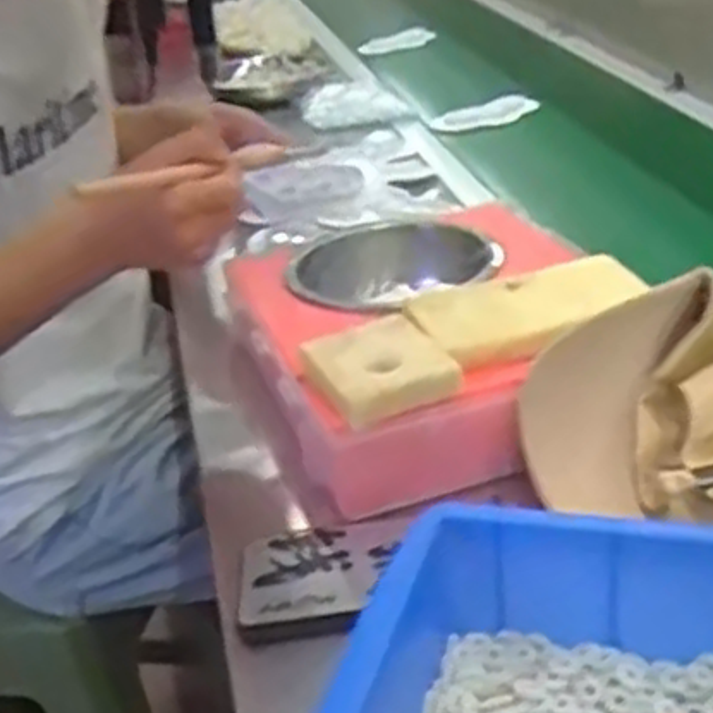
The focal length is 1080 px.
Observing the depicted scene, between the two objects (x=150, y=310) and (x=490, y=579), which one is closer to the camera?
(x=490, y=579)

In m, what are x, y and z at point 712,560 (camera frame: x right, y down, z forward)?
(0.159, 0.091, 0.471)

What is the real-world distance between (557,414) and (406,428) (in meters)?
0.09

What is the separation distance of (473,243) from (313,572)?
13.80 inches

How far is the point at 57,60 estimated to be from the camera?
93.5 centimetres

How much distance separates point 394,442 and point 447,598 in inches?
5.76

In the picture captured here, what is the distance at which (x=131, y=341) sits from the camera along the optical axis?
1077mm

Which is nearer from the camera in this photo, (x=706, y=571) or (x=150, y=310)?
(x=706, y=571)

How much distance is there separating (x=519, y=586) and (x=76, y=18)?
659 mm

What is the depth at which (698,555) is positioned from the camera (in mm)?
472

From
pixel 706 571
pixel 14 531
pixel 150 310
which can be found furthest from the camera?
pixel 150 310

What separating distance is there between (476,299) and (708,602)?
30.5 cm

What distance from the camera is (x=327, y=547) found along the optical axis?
624 millimetres

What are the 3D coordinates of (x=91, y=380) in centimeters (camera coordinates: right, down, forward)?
(-24.4, 2.3, 103.3)

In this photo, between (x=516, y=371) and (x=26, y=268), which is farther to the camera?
(x=26, y=268)

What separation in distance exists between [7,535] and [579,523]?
0.66m

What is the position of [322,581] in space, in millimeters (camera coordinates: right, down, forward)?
(-19, 125, 604)

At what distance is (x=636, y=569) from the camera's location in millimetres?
484

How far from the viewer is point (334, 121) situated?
1441 millimetres

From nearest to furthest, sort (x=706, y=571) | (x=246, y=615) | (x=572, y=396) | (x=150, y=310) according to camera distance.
(x=706, y=571) < (x=246, y=615) < (x=572, y=396) < (x=150, y=310)

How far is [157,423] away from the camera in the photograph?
3.388 ft

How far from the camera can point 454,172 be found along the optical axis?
4.942 ft

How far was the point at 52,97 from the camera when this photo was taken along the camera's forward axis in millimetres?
953
